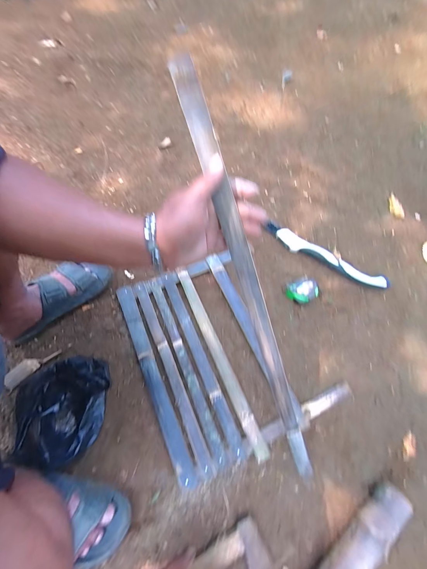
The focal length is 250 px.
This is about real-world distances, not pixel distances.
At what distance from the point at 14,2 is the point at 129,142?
1444 millimetres

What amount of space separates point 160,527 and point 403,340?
0.697 m

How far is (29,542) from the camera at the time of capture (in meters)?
0.204

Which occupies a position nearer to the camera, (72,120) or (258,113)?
(72,120)

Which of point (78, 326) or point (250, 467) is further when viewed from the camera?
point (78, 326)

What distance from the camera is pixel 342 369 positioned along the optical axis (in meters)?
0.615

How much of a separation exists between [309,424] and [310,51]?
5.330 feet

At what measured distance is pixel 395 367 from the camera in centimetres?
62.6

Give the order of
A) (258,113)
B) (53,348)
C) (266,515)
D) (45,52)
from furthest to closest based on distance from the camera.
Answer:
(45,52), (258,113), (53,348), (266,515)

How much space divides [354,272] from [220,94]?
94.6 cm

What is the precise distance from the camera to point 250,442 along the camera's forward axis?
0.533m

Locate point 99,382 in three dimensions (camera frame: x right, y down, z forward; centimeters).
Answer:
(-23.5, 20.2, 51.9)

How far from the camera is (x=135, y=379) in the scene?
59.1 cm

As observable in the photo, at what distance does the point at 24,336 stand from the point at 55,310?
0.090 meters

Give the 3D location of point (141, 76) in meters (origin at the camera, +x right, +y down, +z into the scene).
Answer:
(-0.335, -0.971, 1.172)

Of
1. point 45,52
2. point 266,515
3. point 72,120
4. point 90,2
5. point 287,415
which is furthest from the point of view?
point 90,2

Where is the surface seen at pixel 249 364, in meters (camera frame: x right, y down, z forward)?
(0.088, 0.194, 0.615)

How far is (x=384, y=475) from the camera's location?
1.729 feet

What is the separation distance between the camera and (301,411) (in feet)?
1.844

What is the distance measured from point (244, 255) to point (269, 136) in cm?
82.0

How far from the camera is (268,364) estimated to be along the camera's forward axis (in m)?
0.396

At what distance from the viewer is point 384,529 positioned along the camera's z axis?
44.9cm

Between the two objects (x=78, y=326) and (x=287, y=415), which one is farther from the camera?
(x=78, y=326)
